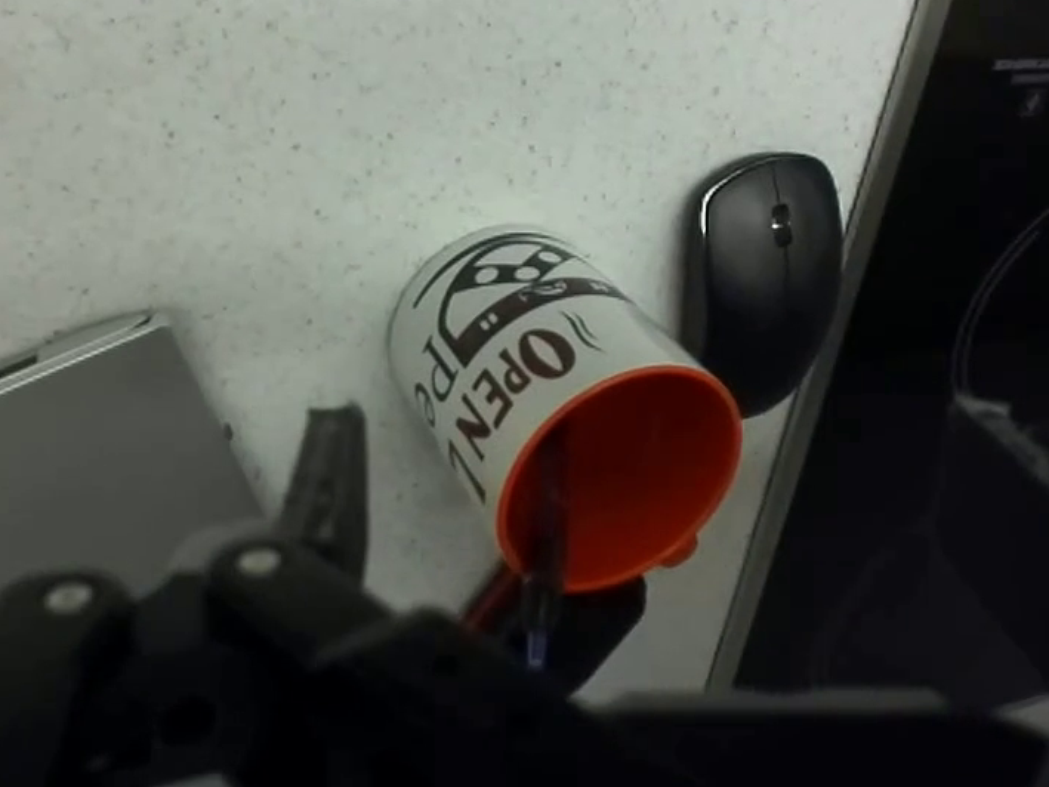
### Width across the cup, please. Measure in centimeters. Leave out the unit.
7.7

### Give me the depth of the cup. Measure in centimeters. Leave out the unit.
31.4

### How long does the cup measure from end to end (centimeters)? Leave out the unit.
12.5

